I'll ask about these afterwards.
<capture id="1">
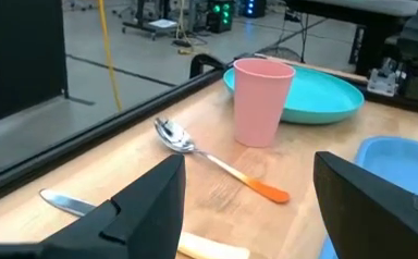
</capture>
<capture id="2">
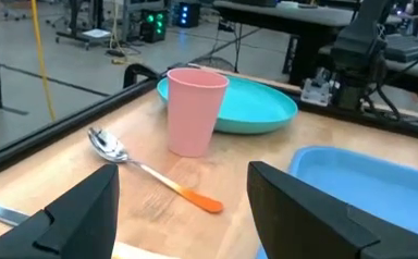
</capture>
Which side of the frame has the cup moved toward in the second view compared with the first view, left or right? left
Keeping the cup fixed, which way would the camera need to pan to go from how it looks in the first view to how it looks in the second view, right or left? right
